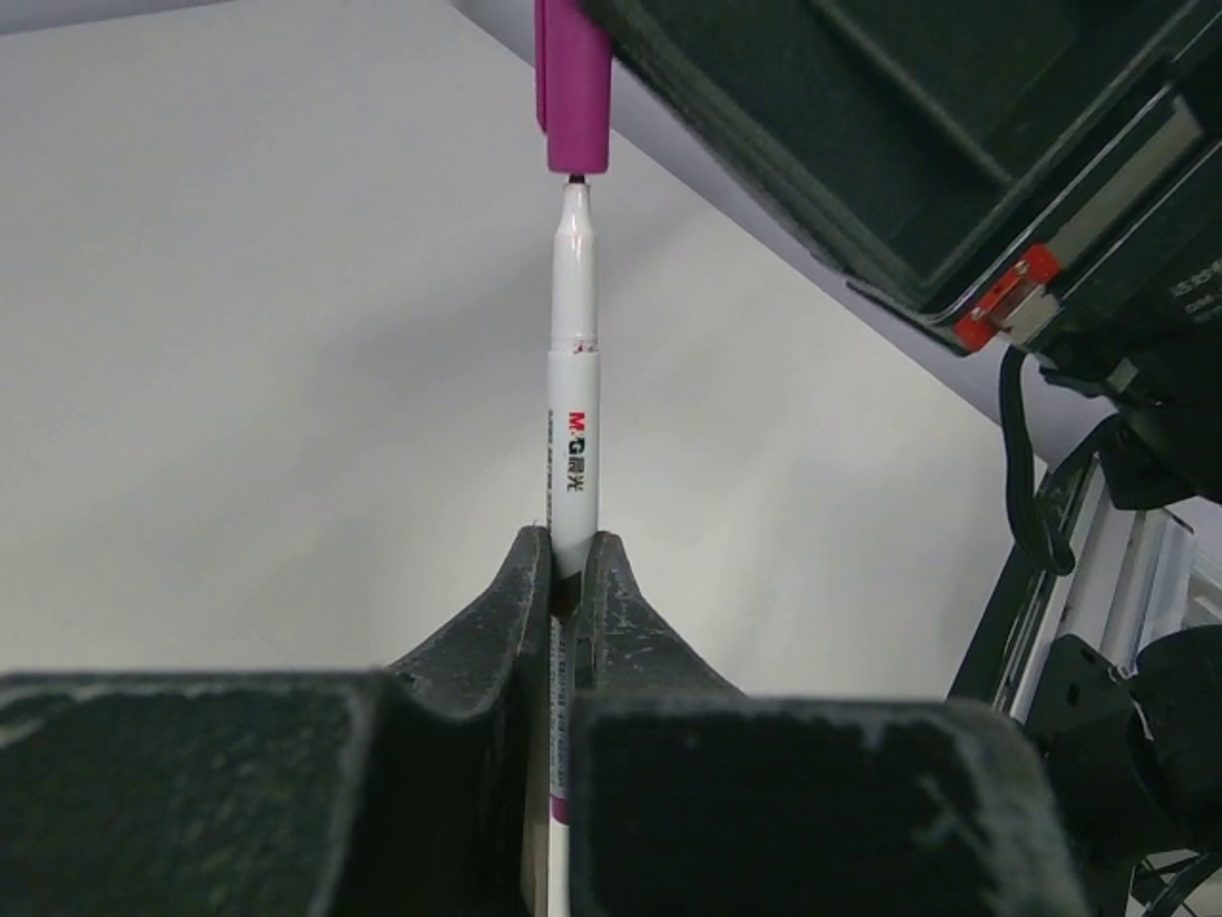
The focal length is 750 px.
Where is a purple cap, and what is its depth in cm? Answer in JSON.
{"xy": [569, 46], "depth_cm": 11.8}
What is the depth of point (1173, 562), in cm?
54.9
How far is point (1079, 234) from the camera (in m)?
0.12
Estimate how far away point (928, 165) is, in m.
0.12
